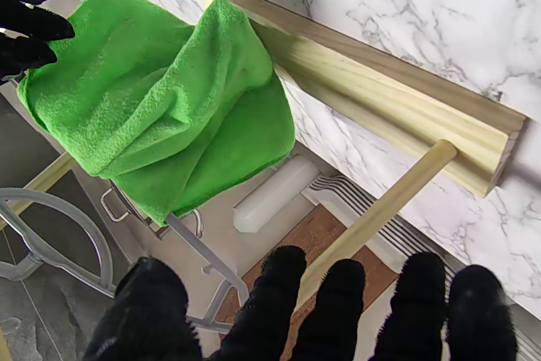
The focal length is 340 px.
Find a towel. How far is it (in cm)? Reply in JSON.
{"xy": [158, 98], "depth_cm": 24.2}
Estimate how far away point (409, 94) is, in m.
0.220
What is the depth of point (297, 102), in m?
0.434
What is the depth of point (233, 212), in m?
0.568
